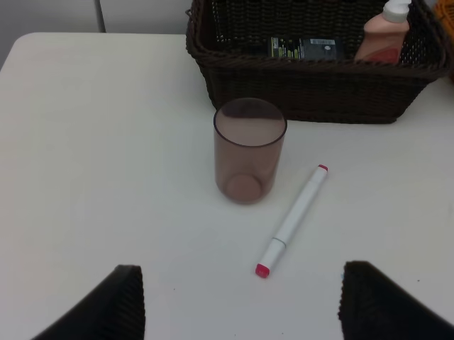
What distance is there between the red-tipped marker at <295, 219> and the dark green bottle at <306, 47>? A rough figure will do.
roughly 25 centimeters
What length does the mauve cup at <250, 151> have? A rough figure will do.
roughly 11 centimeters
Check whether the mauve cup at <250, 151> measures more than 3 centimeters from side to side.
yes
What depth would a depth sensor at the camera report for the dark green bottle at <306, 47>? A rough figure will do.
roughly 56 centimeters
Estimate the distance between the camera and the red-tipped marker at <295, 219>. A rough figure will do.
roughly 43 centimeters
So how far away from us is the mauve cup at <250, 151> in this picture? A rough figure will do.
roughly 38 centimeters
